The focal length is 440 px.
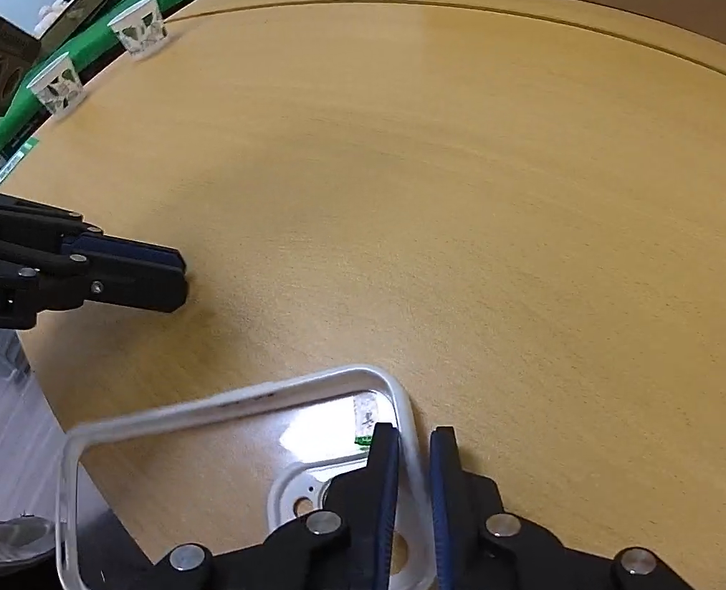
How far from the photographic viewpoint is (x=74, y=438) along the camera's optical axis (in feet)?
0.538

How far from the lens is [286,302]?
17.7 cm

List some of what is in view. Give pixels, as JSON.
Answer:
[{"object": "clear phone case", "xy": [239, 434]}]

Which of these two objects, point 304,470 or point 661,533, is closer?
point 661,533

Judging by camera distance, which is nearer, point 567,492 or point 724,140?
point 567,492

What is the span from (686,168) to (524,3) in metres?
0.218

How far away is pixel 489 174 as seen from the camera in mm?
187

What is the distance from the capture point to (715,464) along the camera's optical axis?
0.321 ft

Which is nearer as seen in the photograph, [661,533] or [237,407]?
[661,533]

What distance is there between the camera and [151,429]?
6.26 inches

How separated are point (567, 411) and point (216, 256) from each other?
0.546 ft

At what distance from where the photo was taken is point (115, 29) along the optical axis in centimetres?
41.1

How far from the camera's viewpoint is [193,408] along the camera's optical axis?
0.157m

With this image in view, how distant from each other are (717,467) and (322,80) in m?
0.301

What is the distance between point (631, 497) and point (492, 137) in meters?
0.171

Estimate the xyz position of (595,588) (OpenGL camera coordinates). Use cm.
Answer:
(4.0, -5.2, -5.7)

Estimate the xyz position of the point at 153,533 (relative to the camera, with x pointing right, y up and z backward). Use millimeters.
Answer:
(-82, -87, -135)

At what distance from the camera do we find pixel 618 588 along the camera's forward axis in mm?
55
